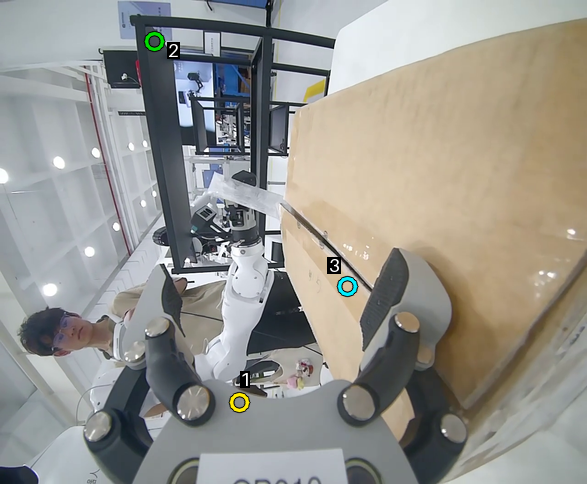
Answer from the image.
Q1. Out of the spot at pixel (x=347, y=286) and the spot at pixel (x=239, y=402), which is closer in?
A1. The spot at pixel (x=239, y=402)

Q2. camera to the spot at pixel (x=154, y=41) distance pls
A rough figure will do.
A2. 62 centimetres

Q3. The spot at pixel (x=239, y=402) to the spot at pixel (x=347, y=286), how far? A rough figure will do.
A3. 13 centimetres

